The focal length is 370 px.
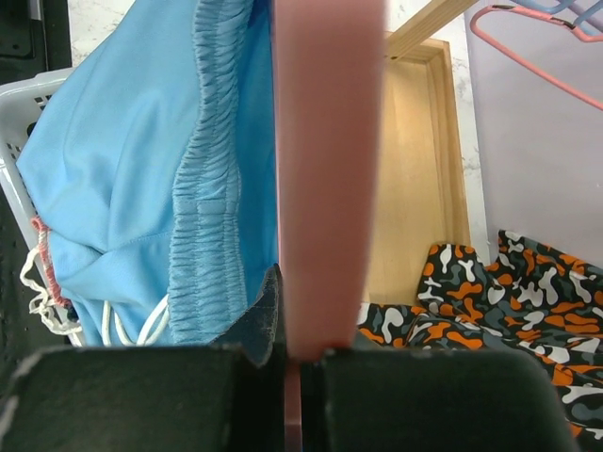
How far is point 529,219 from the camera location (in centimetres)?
66.1

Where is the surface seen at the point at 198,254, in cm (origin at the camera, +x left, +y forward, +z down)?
(5.2, 18.9, 1.4)

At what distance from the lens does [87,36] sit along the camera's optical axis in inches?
18.69

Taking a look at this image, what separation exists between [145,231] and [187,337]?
0.157 meters

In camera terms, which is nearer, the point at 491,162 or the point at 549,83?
the point at 549,83

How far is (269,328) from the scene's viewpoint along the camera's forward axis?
0.288ft

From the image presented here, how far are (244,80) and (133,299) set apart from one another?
20.0 centimetres

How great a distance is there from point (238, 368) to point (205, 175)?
161 mm

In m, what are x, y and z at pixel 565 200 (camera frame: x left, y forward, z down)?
(-0.441, 0.604, -0.044)

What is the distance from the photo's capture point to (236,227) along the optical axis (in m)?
0.198

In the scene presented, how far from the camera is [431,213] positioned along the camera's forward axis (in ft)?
2.203

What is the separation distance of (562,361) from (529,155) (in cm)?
39.9

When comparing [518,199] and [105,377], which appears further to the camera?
[518,199]

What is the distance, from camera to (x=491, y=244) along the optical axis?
728mm

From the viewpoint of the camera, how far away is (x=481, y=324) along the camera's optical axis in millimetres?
601

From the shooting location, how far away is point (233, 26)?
170 mm

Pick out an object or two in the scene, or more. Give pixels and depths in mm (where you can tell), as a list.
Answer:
- shorts (141, 169): 322 mm
- hanger (325, 141)

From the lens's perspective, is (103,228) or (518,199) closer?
(103,228)
